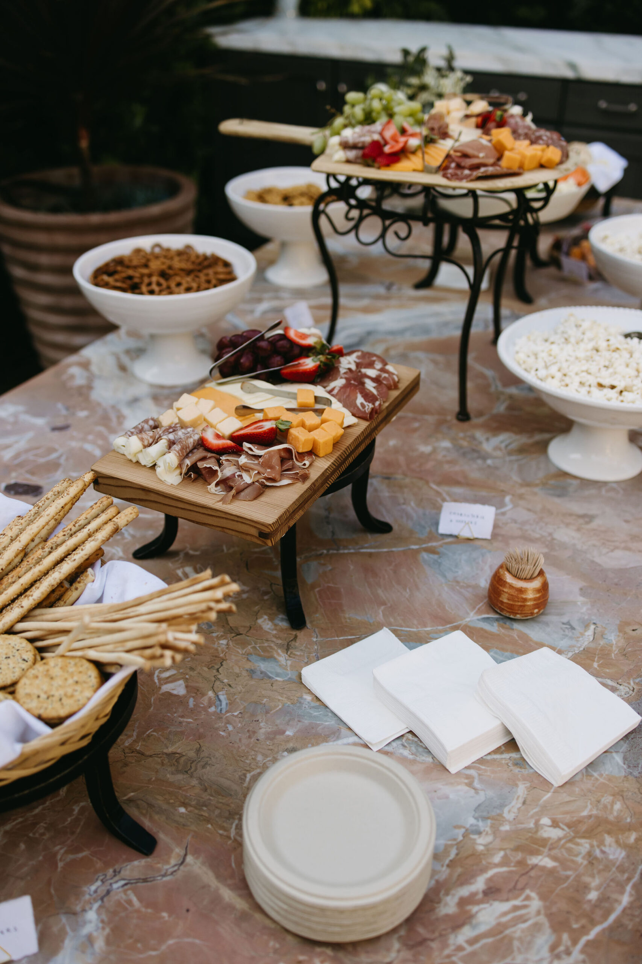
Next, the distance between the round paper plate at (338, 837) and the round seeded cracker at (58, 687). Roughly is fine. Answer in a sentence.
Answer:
Taking depth into account, the round paper plate at (338, 837) and the round seeded cracker at (58, 687) are 27 cm apart.
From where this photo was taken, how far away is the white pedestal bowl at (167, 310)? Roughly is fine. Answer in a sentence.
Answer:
The estimated depth of the white pedestal bowl at (167, 310) from the camera is 161 cm.
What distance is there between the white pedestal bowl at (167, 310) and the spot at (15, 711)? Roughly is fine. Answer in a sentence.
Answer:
The 3D distance between the white pedestal bowl at (167, 310) and the spot at (15, 711) comes to 82 cm.
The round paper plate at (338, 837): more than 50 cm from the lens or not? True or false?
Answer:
true
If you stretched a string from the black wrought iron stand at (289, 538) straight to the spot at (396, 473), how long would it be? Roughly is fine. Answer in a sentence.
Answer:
The Euclidean distance from the black wrought iron stand at (289, 538) to the spot at (396, 473) measures 37 cm.
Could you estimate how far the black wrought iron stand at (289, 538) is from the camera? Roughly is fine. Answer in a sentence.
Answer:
The black wrought iron stand at (289, 538) sits 123 cm from the camera.
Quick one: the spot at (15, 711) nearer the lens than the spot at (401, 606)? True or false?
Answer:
true
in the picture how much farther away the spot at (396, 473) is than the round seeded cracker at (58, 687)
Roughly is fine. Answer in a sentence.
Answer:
The spot at (396, 473) is farther from the camera than the round seeded cracker at (58, 687) by 63 cm.
